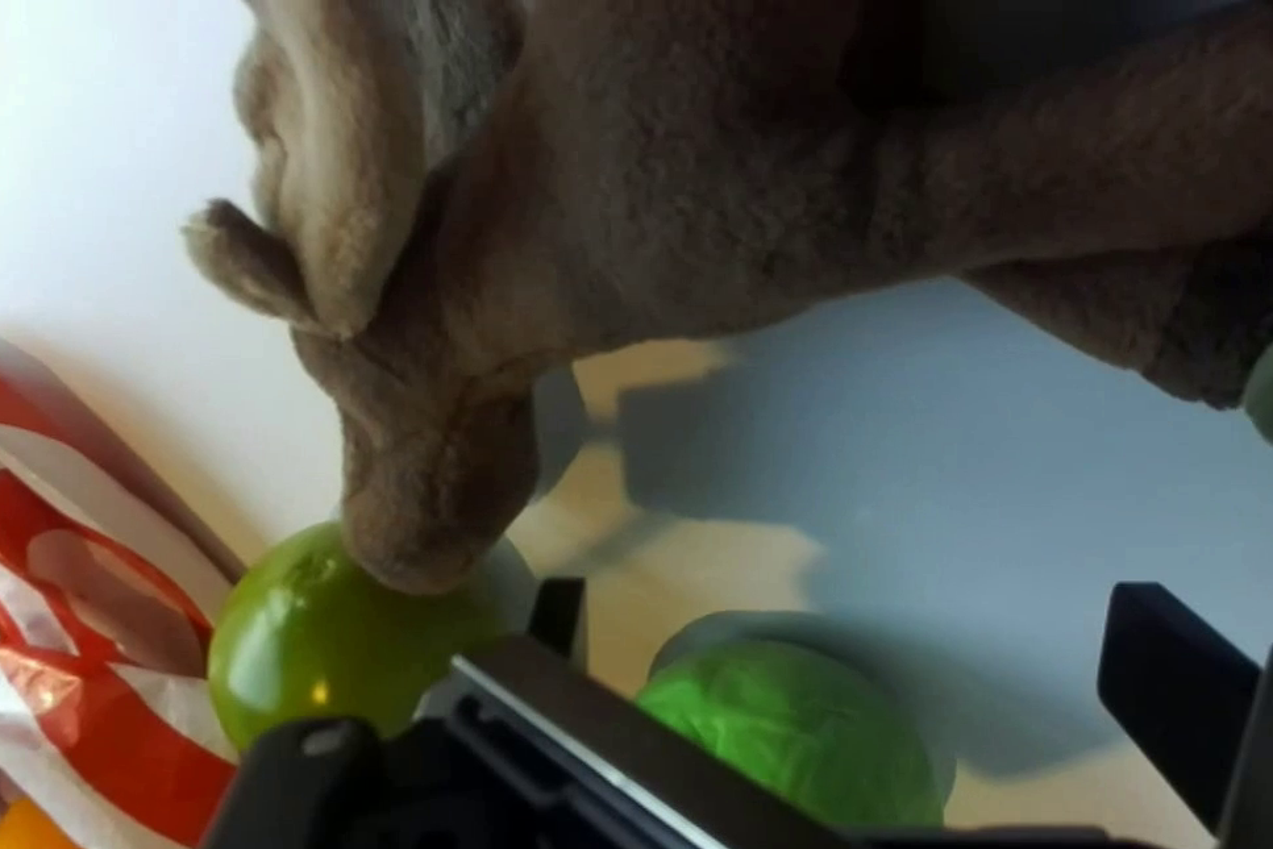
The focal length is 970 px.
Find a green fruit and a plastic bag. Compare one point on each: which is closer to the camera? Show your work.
Green fruit: at (331, 646), depth ≈ 20.7 cm
Plastic bag: at (21, 596), depth ≈ 26.7 cm
Compare the depths: 20.7 < 26.7
Answer: green fruit
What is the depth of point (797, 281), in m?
0.13
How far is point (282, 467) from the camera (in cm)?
25.6
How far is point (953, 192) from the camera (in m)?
0.13
